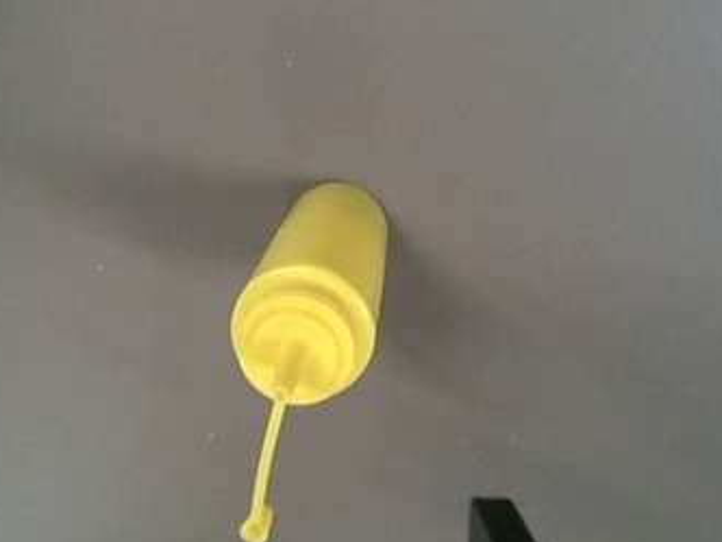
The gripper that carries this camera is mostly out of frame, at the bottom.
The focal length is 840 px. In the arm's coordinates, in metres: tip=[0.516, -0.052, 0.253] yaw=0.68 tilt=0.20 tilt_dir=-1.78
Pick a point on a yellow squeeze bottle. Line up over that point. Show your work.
Yellow squeeze bottle: at (307, 310)
Going straight down, the gripper lands at: (300, 322)
Gap right in the image ~ 0.001 m
Gap up in the image ~ 0.003 m
Image right, in the arm's axes = (cos(yaw), sin(yaw)) = (cos(0.68), sin(0.68)) = (0.778, 0.629)
Image up, in the arm's axes = (-sin(yaw), cos(yaw)) = (-0.629, 0.778)
Move = gap right * image right + gap up * image up = 0.001 * (0.778, 0.629) + 0.003 * (-0.629, 0.778) = (-0.001, 0.003) m
Target = tip + move = (0.516, -0.052) + (-0.001, 0.003) = (0.515, -0.049) m
Length of the move = sqrt((-0.001)**2 + 0.003**2) = 0.003 m
Lined up already (within 0.02 m)? 0.003 < 0.02, so yes
